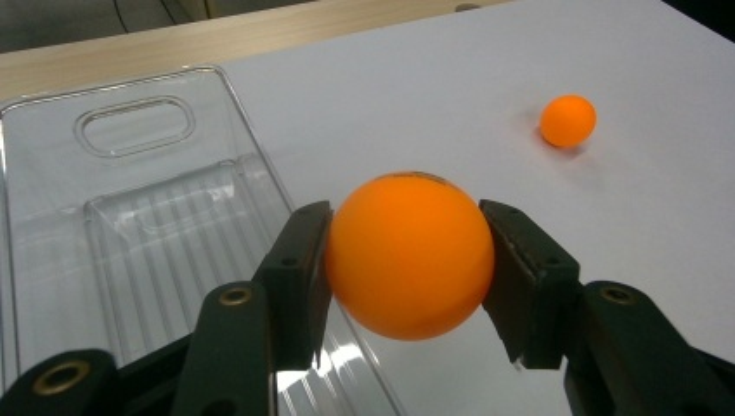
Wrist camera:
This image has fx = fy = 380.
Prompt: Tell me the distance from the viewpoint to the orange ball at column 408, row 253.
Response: approximately 2.6 inches

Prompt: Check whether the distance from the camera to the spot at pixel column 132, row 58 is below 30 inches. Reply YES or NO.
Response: YES

